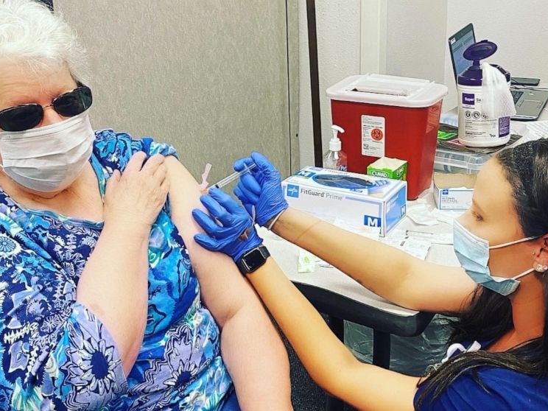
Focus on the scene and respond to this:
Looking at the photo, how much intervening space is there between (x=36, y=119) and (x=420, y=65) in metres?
2.55

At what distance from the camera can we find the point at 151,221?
1.25m

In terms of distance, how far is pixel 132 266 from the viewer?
1.15 meters

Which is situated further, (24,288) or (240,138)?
(240,138)

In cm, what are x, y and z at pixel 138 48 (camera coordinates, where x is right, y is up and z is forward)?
(-47, 55, 226)

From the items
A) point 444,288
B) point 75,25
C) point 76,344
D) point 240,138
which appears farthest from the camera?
point 240,138

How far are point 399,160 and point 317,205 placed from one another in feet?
1.08

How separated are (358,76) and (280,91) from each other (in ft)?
3.41

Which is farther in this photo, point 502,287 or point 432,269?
point 432,269

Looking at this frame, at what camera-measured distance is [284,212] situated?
154 centimetres

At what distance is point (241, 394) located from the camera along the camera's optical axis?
1.31 metres

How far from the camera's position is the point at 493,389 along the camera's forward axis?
3.49 feet

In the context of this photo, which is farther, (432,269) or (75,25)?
(75,25)

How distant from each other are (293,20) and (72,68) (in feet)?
6.47

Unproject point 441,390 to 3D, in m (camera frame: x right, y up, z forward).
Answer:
(0.29, -0.32, 1.12)

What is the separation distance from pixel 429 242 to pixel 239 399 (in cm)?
66

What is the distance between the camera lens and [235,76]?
9.37 feet

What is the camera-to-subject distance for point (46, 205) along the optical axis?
1.23m

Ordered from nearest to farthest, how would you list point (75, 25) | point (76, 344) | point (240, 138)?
point (76, 344), point (75, 25), point (240, 138)

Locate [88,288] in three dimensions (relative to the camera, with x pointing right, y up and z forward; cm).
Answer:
(-31, -14, 108)

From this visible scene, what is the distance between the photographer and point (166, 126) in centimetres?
248

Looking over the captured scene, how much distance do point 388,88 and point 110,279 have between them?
3.92 feet

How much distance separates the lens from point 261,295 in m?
1.38
